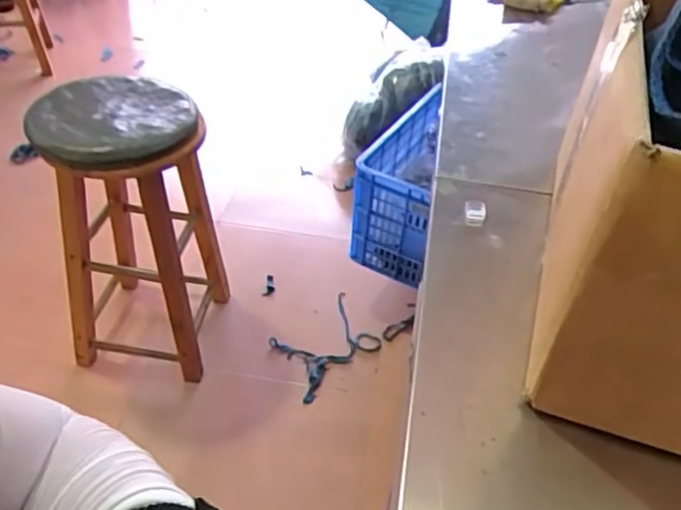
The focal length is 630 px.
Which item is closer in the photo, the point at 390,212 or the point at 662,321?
the point at 662,321

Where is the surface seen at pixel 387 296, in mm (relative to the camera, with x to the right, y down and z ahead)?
(124, 110, 1669)

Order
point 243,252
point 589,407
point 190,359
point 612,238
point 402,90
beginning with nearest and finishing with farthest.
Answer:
point 612,238
point 589,407
point 190,359
point 243,252
point 402,90

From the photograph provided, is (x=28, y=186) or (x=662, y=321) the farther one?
(x=28, y=186)

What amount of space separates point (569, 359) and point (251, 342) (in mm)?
1221

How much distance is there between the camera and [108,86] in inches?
46.78

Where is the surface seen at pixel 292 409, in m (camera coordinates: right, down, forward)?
(-0.108, 0.349, 1.416)

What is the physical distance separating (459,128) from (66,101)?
0.777 metres

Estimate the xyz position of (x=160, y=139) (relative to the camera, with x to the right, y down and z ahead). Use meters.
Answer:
(-0.305, -0.195, 1.063)

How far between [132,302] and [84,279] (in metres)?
0.330

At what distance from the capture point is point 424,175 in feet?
5.252

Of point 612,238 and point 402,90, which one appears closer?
point 612,238

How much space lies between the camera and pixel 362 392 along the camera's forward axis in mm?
1434

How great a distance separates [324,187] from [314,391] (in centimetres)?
84.5

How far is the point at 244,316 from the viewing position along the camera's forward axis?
5.292ft

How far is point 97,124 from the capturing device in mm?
1087

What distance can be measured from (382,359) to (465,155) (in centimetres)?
93.0

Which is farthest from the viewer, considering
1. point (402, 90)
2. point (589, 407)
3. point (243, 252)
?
point (402, 90)

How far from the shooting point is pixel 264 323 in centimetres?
161.2

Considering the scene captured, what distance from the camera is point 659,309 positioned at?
1.086 feet

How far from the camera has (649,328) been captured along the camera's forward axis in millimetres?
342

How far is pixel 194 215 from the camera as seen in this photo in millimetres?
1368

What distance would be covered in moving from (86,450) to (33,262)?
6.535ft
